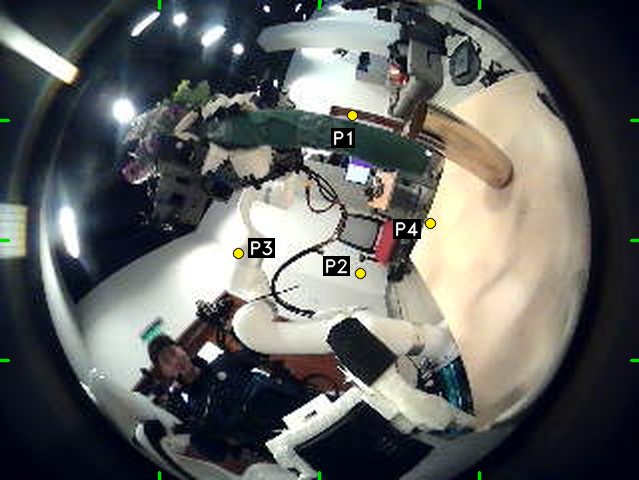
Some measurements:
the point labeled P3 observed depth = 0.42m
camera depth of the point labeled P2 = 2.34m
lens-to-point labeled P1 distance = 2.90m
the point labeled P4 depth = 0.50m
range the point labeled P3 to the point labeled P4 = 0.69m
